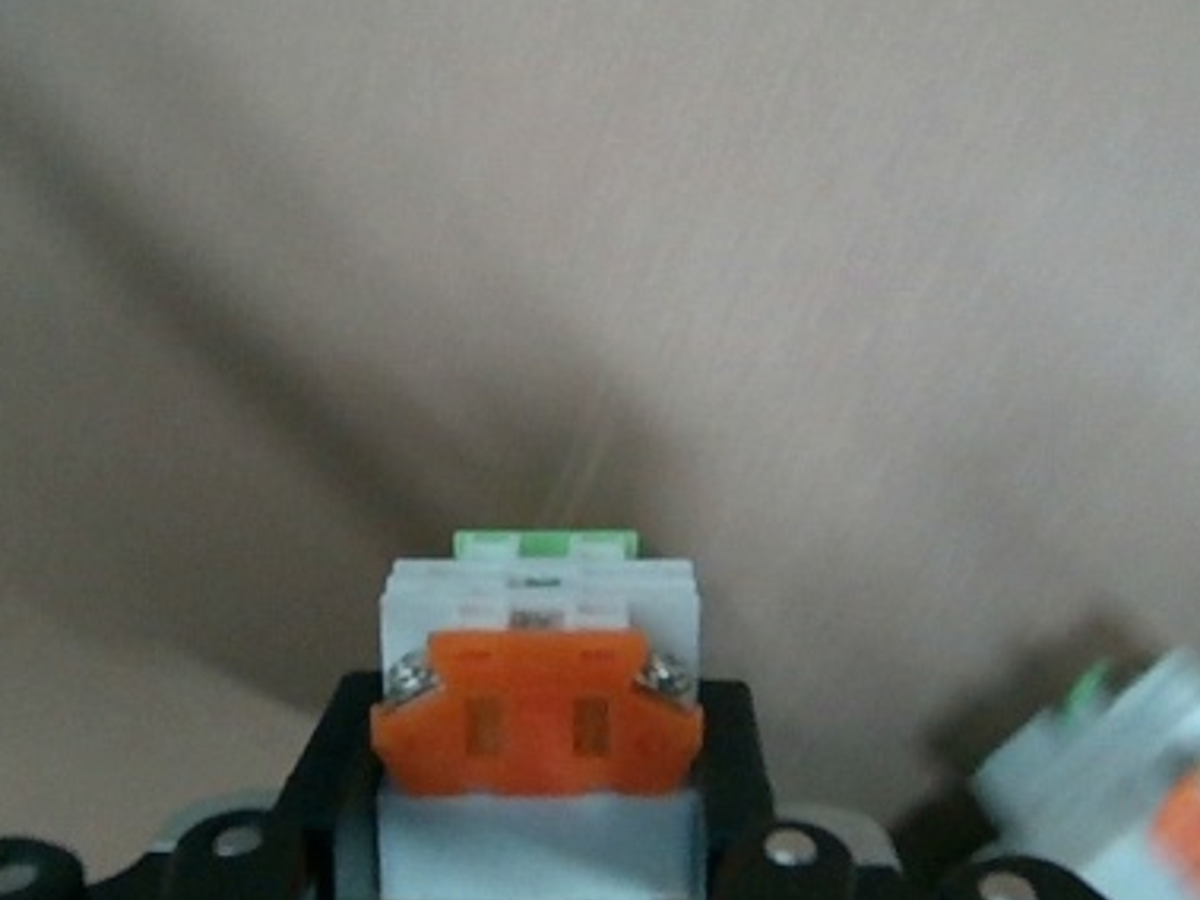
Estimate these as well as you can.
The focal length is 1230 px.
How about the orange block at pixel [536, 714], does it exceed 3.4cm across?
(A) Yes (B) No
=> B
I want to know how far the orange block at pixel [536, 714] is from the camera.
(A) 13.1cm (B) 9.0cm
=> A
